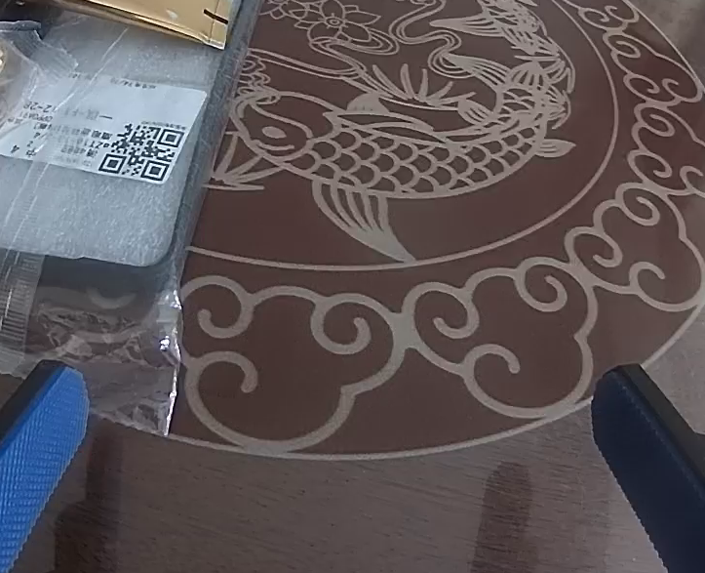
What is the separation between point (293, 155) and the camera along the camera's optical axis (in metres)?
0.18

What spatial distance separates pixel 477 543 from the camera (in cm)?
12.4

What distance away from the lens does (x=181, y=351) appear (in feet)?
0.46

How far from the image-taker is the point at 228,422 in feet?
0.43

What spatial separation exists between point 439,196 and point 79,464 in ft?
0.41

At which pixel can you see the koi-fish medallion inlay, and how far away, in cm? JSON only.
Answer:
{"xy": [423, 130], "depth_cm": 19.3}

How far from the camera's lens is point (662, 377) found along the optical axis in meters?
0.15

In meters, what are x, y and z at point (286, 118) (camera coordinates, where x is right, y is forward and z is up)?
(-0.021, 0.187, 0.054)

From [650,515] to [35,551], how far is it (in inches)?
4.72

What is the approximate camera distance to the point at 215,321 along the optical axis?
146 mm

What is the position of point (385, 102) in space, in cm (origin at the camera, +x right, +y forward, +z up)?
(1.2, 19.8, 6.2)

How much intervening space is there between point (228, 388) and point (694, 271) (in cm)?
14.8

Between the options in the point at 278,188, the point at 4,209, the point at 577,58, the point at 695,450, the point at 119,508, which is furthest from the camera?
the point at 577,58

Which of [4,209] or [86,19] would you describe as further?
[86,19]

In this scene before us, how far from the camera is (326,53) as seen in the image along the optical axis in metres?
0.21

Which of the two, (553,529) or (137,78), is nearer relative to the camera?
(553,529)

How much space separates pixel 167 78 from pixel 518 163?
0.12m

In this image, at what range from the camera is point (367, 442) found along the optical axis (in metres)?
0.14
